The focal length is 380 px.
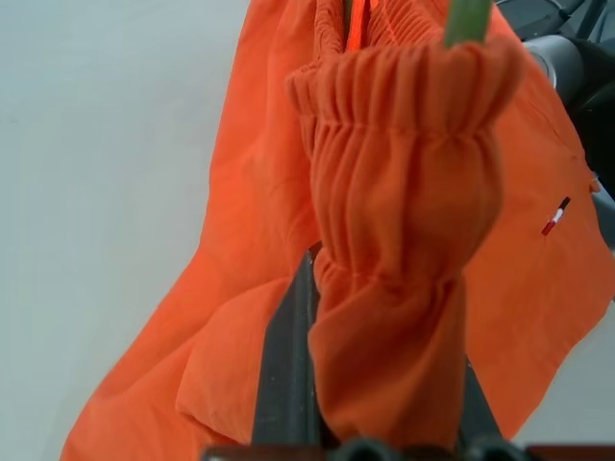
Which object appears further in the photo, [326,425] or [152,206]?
[152,206]

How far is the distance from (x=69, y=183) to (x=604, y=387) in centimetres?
33.3

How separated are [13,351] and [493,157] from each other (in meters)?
0.26

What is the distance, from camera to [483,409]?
6.6 centimetres

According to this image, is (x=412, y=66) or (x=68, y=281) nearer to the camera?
(x=412, y=66)

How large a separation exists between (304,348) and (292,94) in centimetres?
4.9

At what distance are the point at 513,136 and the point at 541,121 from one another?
23 mm

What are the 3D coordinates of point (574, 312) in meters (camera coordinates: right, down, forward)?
(0.127, 0.039, 0.176)

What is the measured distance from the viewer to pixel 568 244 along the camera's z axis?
0.18 metres

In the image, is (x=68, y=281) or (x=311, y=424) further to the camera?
(x=68, y=281)

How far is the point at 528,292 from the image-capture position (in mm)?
174

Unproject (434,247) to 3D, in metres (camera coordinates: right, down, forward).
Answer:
(0.022, 0.003, 0.066)

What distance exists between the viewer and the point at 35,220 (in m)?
0.24

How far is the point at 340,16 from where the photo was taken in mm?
101

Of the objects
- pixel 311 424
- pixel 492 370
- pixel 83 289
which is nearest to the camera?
pixel 311 424

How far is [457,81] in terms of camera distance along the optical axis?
0.06 metres

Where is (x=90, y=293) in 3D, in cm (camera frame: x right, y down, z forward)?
(-12.7, 3.8, 22.2)

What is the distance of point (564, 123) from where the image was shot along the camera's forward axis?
0.20 m

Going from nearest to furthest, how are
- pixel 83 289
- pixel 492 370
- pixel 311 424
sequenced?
pixel 311 424, pixel 492 370, pixel 83 289

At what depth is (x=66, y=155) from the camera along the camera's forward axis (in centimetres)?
24.7

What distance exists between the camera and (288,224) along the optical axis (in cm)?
11.2
